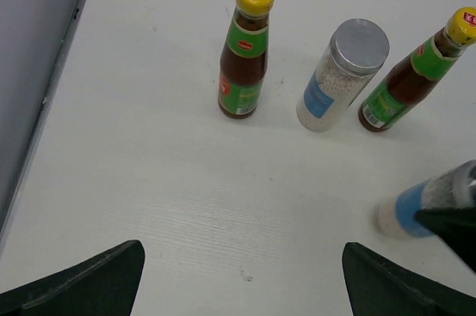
The sideways correction needed to align the end effector with the yellow cap at x=466, y=27 is nineteen centimetres to the right.
Only counting the approach direction, the yellow cap at x=466, y=27 is forward of the fingertip plane by twenty-three centimetres.
